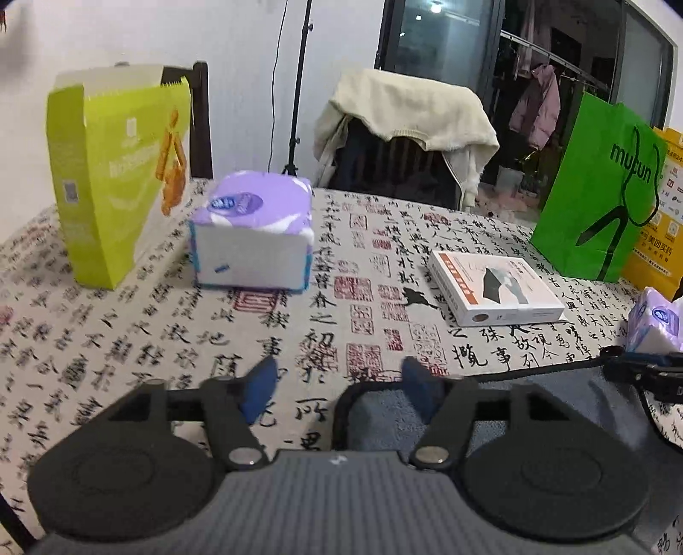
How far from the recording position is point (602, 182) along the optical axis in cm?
30.8

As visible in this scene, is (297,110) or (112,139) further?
(297,110)

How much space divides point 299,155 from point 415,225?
1.220 metres

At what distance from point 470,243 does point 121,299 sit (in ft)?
1.363

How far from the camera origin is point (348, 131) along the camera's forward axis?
1045 mm

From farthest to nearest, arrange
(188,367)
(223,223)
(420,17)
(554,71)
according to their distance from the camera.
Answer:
(554,71) → (420,17) → (223,223) → (188,367)

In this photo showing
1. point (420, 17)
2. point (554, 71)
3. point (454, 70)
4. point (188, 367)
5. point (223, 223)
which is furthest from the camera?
point (554, 71)

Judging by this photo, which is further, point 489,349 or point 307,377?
point 489,349

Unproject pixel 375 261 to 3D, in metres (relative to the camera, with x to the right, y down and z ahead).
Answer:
(0.038, -0.024, 0.336)

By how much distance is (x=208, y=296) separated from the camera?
25.3 centimetres

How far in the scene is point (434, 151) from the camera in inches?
43.26

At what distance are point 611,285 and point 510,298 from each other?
1.032 ft

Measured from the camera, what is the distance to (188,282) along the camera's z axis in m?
0.264

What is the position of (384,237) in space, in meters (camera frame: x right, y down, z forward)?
(0.055, -0.057, 0.385)

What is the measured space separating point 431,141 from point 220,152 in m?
0.789

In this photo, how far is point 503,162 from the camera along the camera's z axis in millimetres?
2907

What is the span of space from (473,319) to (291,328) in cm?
15.6

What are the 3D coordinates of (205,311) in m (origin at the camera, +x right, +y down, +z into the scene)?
(-0.107, 0.022, 0.239)

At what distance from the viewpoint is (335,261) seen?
32.3 cm

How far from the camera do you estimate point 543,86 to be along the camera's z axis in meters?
1.810

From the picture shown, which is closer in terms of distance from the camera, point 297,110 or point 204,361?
point 204,361

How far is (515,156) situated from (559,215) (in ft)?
10.012

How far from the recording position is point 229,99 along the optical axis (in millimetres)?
1022
